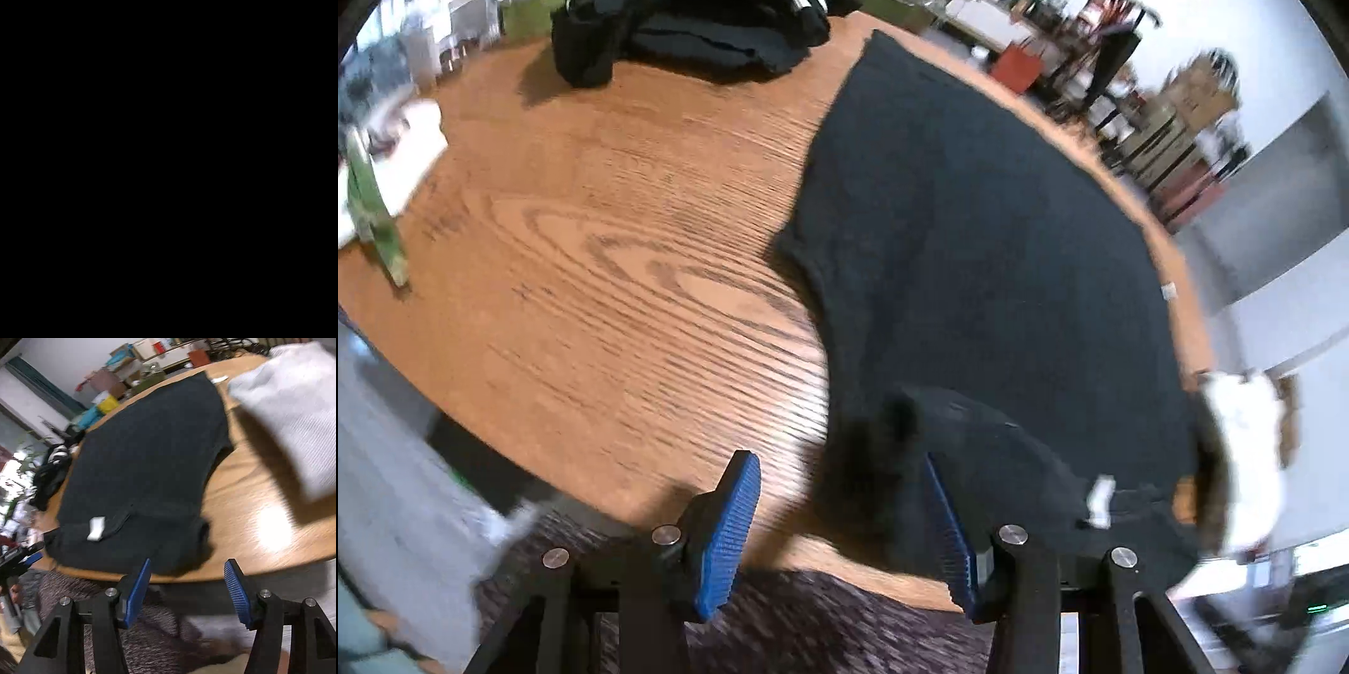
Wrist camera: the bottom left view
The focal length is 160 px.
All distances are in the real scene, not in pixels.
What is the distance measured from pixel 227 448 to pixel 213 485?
6.0 cm

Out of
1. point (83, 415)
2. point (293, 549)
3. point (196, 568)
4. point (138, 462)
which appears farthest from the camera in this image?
point (83, 415)

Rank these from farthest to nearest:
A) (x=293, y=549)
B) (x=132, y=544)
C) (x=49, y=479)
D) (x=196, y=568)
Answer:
1. (x=49, y=479)
2. (x=132, y=544)
3. (x=196, y=568)
4. (x=293, y=549)

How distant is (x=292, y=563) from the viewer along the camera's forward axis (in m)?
0.103

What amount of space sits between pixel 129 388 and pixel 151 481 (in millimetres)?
2443

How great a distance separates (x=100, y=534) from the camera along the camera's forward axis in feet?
0.810

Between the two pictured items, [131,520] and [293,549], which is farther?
[131,520]

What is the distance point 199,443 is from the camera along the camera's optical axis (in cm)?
22.0

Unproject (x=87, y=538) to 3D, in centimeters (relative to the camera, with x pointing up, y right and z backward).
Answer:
(-5.5, -14.7, -26.3)

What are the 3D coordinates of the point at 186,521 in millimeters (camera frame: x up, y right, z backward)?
(-17, 20, -173)

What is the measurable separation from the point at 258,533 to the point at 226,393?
289 millimetres

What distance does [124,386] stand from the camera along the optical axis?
6.046 feet

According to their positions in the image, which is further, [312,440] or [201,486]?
[201,486]

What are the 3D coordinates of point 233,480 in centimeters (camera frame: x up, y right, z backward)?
(2.9, 7.2, -17.0)

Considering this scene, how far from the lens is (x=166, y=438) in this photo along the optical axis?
0.266 metres

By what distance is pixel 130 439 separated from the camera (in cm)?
33.5

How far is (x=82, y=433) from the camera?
2.120 feet

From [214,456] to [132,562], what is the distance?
0.168 meters

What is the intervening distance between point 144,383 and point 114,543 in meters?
2.124

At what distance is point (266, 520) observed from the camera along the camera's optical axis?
133 mm

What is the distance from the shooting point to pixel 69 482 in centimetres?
44.8

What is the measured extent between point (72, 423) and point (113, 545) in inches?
116.54

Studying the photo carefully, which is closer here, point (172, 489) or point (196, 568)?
point (196, 568)
